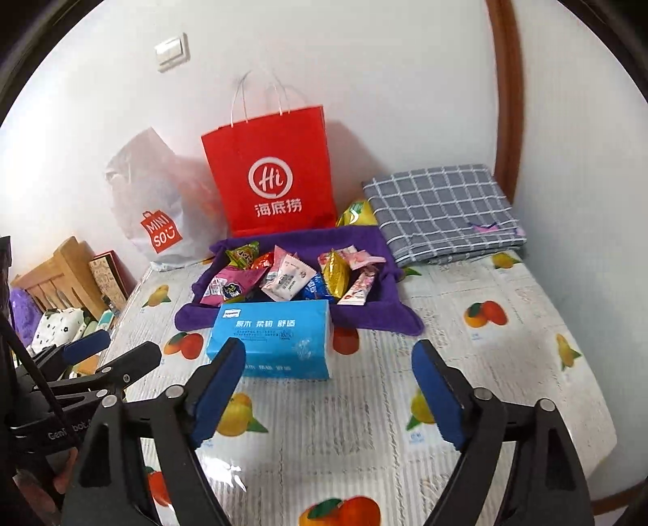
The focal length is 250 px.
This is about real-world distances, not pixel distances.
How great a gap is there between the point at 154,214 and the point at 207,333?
0.923 ft

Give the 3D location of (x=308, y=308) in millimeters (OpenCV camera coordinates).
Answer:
(-26, 42, 312)

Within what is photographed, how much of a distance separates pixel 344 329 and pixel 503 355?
0.786 ft

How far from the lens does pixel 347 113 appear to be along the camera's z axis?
469mm

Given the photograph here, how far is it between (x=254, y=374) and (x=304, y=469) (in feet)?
0.46

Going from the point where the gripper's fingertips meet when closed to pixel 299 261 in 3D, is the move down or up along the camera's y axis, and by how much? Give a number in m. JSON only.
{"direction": "up", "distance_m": 0.057}

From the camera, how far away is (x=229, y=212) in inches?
18.91

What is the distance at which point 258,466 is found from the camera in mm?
210

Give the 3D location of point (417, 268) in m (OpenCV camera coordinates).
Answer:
(0.158, -0.012, 0.428)

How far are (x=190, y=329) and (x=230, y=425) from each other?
191 mm

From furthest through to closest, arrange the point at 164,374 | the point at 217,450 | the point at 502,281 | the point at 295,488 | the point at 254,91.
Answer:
the point at 254,91 → the point at 502,281 → the point at 164,374 → the point at 217,450 → the point at 295,488

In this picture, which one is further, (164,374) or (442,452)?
(164,374)

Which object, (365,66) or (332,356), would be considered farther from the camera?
(365,66)

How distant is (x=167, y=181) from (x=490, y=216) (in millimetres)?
687

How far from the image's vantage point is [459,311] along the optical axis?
0.35 meters

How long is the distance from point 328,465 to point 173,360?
0.28 meters

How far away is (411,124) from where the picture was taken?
483mm

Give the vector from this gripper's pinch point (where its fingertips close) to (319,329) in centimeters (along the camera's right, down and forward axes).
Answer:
(-1.2, 2.7, 15.8)

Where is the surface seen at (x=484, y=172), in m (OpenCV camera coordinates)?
(0.390, -0.259, 0.499)

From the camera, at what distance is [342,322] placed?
35.0cm

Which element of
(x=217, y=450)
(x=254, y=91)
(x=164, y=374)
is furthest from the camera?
(x=254, y=91)

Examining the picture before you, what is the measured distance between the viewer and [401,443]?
21.9 cm

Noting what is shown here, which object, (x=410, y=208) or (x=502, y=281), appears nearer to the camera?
(x=502, y=281)

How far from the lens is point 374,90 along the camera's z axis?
1.420ft

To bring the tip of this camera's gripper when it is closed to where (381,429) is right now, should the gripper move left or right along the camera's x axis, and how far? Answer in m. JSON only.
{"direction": "right", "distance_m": 0.058}

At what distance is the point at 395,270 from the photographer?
0.38 metres

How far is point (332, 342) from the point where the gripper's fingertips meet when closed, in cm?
21.6
